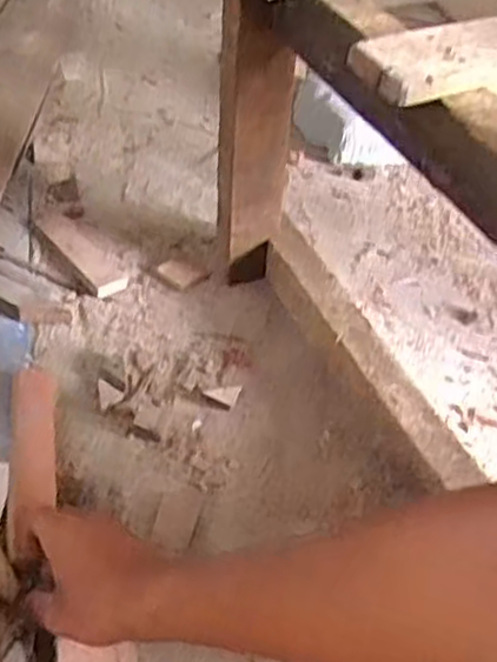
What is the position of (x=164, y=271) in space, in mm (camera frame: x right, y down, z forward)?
(-93, -67, 870)

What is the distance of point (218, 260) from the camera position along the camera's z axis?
86.5cm

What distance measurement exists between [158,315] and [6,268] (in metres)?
0.17

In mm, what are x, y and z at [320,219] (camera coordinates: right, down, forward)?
(87, -136, 963)

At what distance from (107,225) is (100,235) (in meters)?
0.04

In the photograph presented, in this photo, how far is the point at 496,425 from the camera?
75.4 centimetres

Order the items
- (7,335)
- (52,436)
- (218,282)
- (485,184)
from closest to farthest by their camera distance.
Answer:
1. (485,184)
2. (52,436)
3. (7,335)
4. (218,282)

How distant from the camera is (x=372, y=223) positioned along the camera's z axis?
96.4 cm

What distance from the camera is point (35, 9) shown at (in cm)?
127.9

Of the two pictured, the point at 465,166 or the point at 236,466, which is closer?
the point at 465,166

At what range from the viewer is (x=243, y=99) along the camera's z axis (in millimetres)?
693

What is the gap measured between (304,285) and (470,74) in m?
0.34

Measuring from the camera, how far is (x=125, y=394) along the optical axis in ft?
2.42

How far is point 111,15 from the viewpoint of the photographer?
1.35 m

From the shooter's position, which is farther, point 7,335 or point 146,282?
point 146,282

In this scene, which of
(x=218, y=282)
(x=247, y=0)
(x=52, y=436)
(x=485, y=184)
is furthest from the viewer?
(x=218, y=282)

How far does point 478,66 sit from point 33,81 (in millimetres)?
790

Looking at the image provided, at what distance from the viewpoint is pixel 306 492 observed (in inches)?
26.59

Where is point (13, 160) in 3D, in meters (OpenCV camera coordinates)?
(-0.283, -0.206, 0.931)

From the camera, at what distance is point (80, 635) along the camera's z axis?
19.54 inches

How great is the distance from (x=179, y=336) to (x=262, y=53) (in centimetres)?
29.2

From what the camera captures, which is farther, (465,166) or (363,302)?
(363,302)

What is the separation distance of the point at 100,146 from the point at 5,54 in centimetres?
27.0
